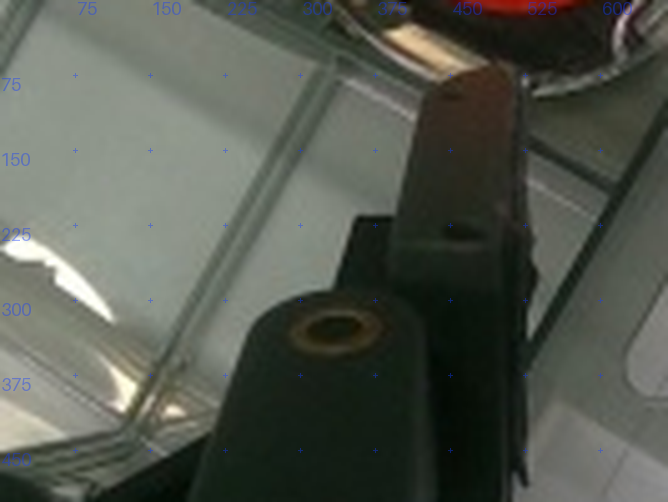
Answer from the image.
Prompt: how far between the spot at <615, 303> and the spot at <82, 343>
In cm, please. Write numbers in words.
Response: nine centimetres

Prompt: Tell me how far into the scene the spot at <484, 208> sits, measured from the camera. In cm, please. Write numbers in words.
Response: eight centimetres

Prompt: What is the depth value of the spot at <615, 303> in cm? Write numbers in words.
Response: nine centimetres

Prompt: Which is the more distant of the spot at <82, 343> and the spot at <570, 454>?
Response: the spot at <82, 343>

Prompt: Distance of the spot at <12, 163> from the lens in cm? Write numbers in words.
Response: seventeen centimetres

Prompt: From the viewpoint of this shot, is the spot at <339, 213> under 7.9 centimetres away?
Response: no

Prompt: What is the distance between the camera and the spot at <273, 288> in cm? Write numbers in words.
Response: fifteen centimetres

